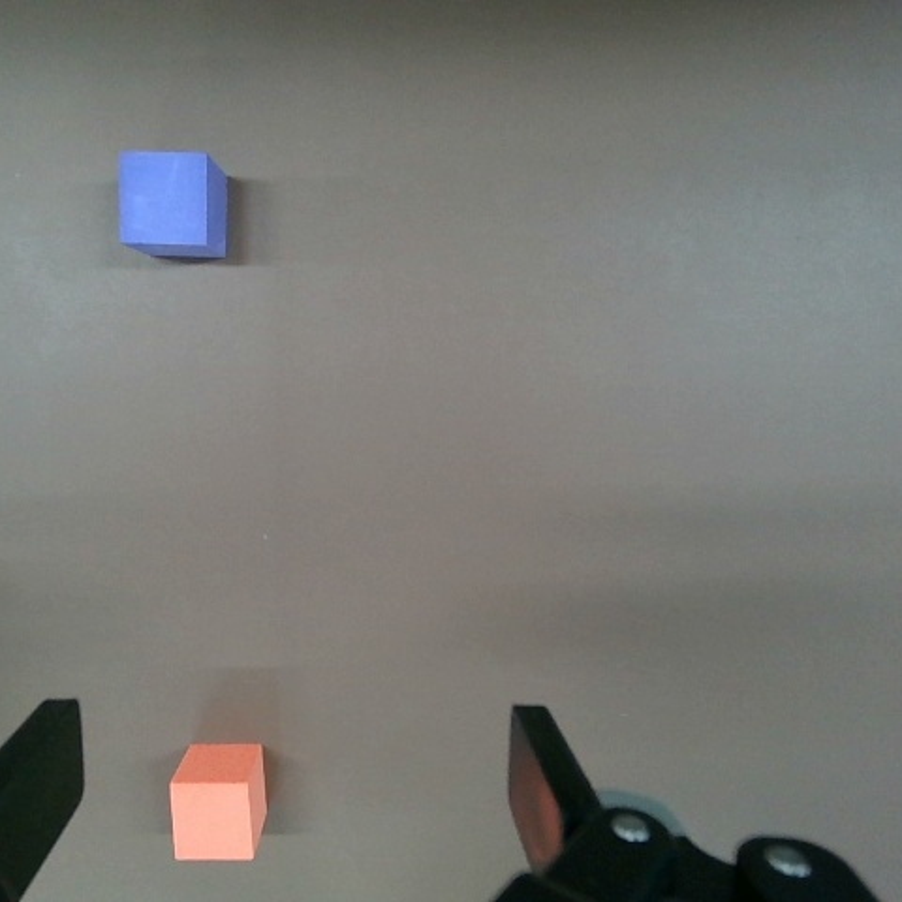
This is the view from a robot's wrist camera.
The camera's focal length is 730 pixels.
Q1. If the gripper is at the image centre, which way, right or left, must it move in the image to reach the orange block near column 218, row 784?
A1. left

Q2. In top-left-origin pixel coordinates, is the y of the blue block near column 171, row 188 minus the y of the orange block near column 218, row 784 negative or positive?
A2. negative

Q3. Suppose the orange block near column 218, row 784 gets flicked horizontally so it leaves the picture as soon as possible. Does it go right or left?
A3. left

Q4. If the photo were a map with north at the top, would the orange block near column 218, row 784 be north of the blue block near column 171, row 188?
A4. no

